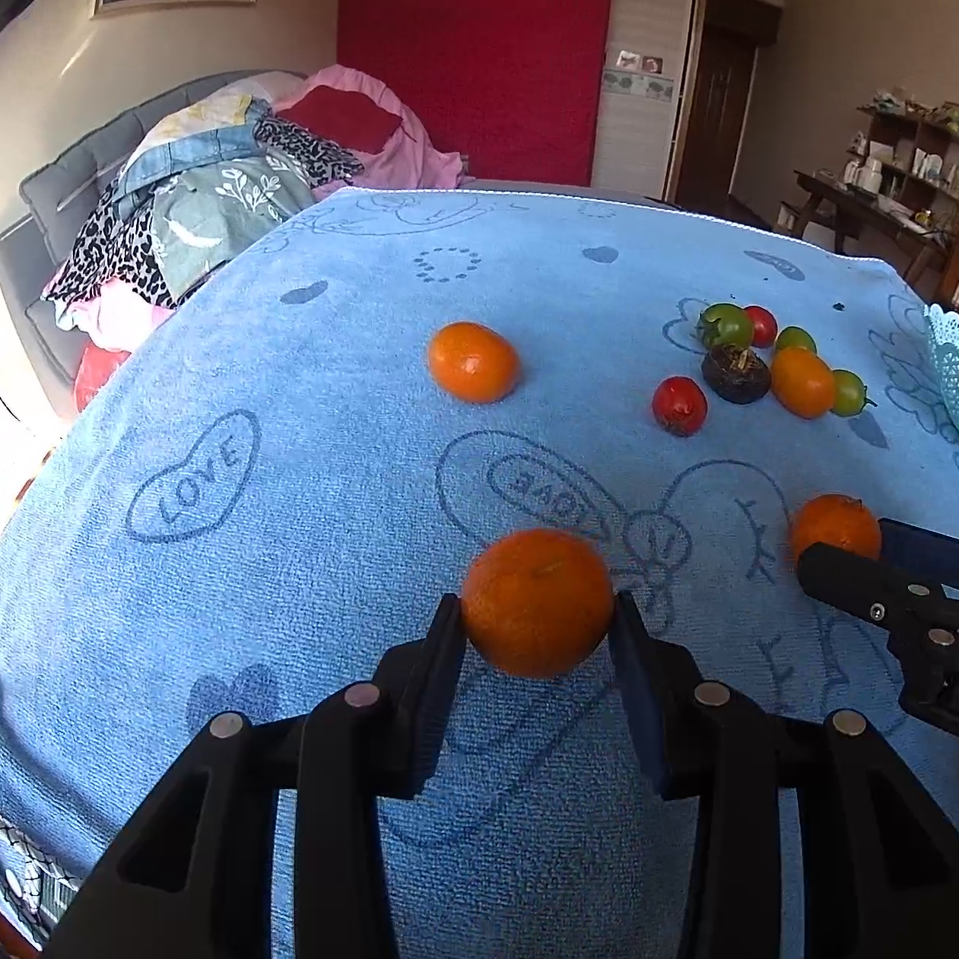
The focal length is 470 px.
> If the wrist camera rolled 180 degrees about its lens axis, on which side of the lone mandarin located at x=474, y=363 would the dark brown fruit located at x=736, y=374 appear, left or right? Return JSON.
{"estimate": "left"}
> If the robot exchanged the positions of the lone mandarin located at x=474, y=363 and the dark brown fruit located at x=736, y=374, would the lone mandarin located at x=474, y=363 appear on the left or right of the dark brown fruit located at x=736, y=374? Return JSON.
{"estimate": "right"}
